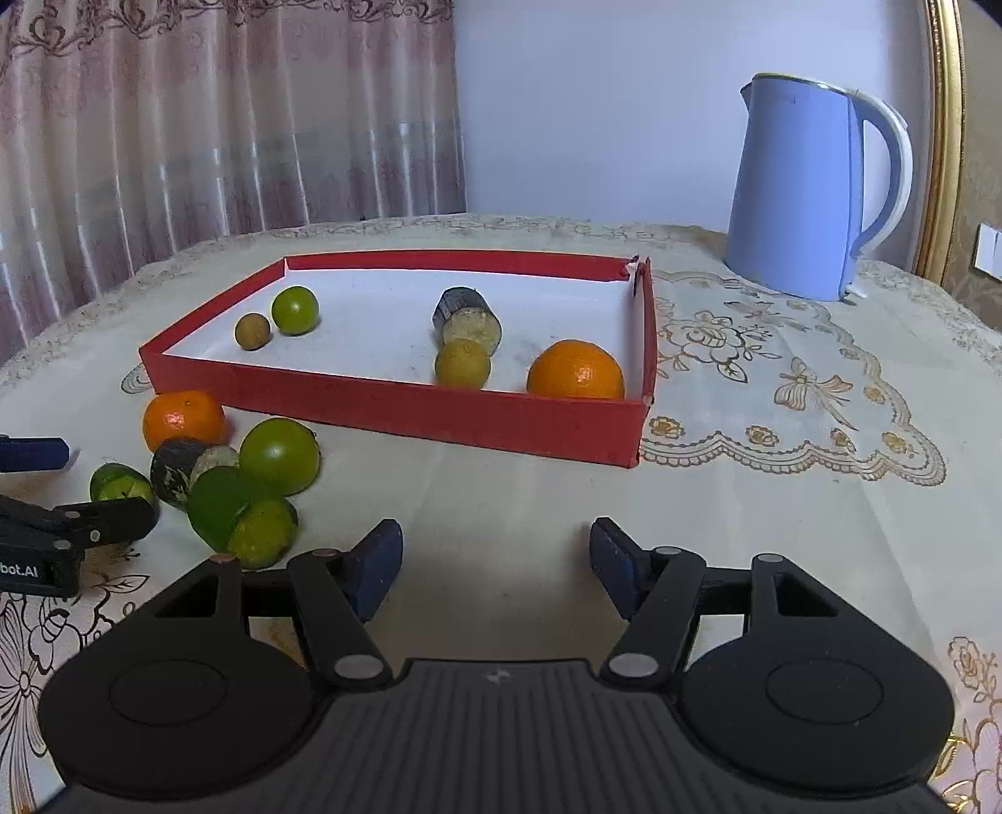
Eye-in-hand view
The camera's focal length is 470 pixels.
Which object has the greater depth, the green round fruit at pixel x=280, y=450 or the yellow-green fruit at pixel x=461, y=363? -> the yellow-green fruit
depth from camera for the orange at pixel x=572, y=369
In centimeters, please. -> 19.5 centimeters
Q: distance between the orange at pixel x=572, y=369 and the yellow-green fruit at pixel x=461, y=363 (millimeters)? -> 65 millimeters
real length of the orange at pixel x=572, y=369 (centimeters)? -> 4.0 centimeters
